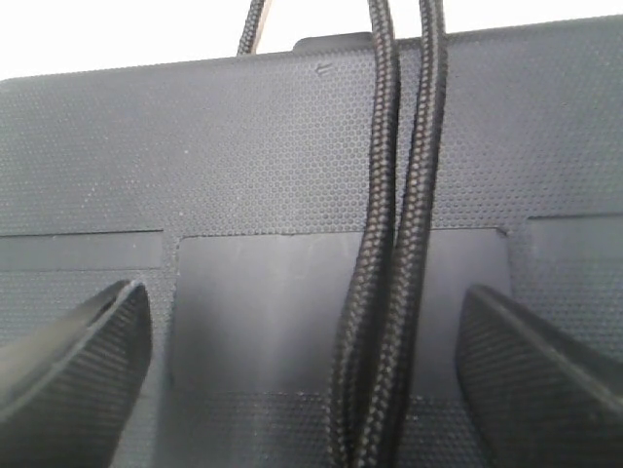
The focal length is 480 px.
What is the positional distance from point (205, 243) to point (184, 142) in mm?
34

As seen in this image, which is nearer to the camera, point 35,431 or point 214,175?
point 35,431

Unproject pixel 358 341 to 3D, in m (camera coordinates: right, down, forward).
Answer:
(0.012, 0.033, 0.122)

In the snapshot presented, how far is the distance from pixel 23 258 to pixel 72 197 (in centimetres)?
2.5

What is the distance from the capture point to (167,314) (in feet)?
0.456

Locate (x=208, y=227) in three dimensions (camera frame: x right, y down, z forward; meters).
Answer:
(-0.030, 0.005, 0.143)

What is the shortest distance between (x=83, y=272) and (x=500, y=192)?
12.5 centimetres

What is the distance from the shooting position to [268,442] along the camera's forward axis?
4.94 inches

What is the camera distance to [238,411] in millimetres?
129

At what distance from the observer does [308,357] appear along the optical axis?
5.03 inches

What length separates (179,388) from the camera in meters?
0.134

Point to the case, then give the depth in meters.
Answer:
(196, 147), 0.151 meters

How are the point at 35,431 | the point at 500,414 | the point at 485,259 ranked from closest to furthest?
the point at 35,431 → the point at 500,414 → the point at 485,259

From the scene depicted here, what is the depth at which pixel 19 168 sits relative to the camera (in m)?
0.163

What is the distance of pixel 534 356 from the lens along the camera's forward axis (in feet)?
0.285

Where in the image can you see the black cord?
[386, 245]

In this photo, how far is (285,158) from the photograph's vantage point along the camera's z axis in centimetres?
14.3

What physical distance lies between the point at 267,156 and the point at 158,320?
2.26 inches

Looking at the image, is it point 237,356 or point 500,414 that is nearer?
point 500,414
